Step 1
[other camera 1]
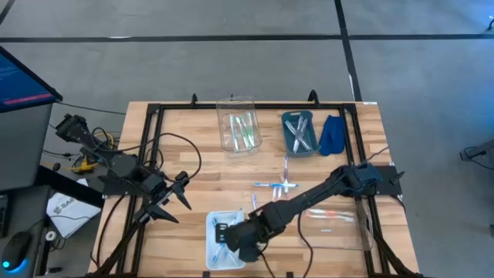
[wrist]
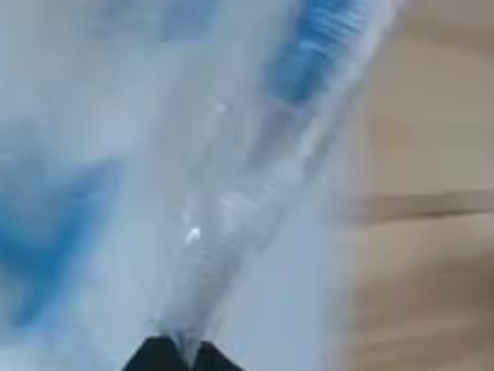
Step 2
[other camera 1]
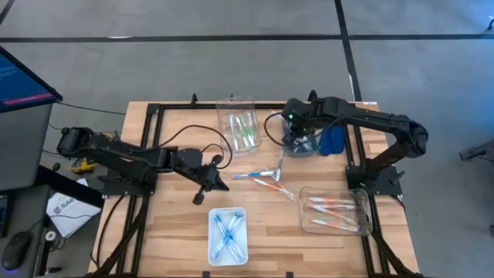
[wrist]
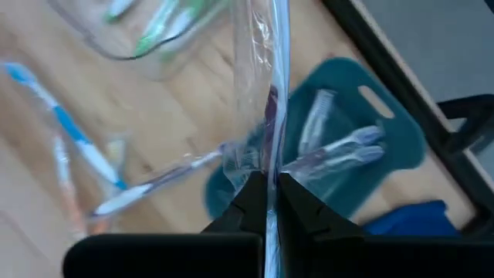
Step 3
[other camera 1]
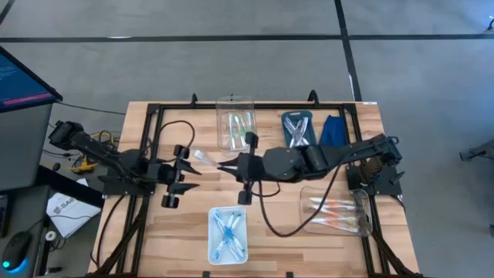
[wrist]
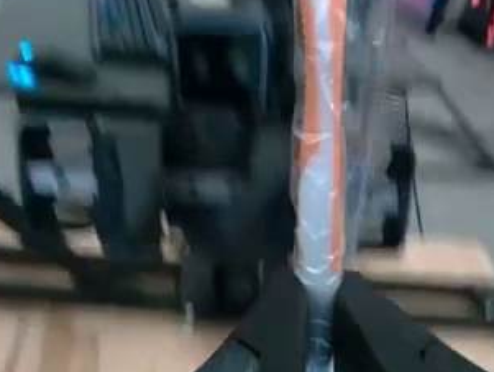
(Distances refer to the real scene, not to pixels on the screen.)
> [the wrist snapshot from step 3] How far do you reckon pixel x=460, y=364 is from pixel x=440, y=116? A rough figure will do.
Looks like 147 inches.
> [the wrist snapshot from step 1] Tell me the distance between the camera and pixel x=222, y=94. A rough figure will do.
11 inches from the camera.
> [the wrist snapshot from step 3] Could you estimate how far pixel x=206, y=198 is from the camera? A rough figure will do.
That's 10 inches.
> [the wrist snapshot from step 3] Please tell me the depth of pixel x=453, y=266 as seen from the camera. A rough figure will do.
It's roughly 30 inches from the lens.
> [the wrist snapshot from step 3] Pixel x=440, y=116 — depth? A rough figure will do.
Approximately 140 inches.
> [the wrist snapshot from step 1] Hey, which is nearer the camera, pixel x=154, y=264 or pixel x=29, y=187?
Going with pixel x=29, y=187.
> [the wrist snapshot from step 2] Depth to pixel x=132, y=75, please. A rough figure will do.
Maybe 12 inches.
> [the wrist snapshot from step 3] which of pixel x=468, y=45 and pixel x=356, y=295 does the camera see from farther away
It's pixel x=468, y=45.
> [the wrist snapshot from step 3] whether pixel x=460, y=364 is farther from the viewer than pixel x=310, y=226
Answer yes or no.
No
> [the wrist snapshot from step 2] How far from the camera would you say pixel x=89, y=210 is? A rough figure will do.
Close to 11 inches.
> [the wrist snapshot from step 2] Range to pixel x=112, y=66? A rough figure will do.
Looks like 11 inches.
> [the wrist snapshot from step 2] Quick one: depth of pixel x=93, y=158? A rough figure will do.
Pixel x=93, y=158 sits about 10 inches away.
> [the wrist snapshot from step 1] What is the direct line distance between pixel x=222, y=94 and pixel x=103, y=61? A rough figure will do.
I get 2 inches.
